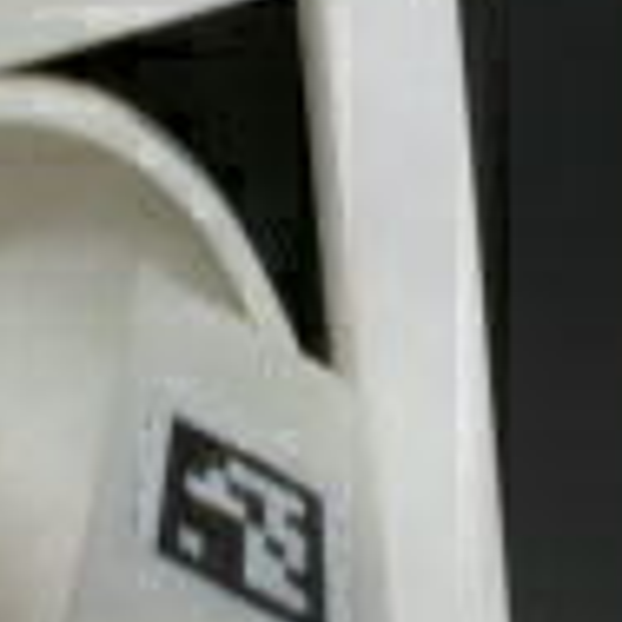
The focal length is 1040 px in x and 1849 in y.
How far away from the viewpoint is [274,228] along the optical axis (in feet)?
0.604

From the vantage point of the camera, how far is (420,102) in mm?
155

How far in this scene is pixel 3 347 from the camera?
0.556ft

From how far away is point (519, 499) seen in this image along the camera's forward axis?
0.195 m

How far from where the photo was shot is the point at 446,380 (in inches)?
6.26

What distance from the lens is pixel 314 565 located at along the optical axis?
0.121 m

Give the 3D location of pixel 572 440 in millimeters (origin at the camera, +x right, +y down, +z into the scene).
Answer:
(49, 14, 195)

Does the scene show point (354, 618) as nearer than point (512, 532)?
Yes

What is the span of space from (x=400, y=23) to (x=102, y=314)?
0.056 meters

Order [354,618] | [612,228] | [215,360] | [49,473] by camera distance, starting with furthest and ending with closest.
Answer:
[612,228]
[49,473]
[215,360]
[354,618]

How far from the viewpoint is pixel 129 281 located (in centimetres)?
17.1

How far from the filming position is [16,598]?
17.3 cm

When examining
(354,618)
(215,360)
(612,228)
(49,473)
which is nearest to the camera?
(354,618)

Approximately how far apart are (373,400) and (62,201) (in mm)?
53

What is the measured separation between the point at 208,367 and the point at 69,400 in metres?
0.043

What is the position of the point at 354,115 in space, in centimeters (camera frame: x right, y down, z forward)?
(0.6, -1.6, 15.4)

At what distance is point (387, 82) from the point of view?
154mm

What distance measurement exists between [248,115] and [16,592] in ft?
0.196

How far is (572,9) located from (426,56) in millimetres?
47

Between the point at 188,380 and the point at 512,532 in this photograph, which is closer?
the point at 188,380

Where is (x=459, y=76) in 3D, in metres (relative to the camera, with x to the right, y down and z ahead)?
(0.022, -0.020, 0.156)

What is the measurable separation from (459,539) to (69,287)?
0.067 meters

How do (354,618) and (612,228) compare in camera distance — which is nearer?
(354,618)
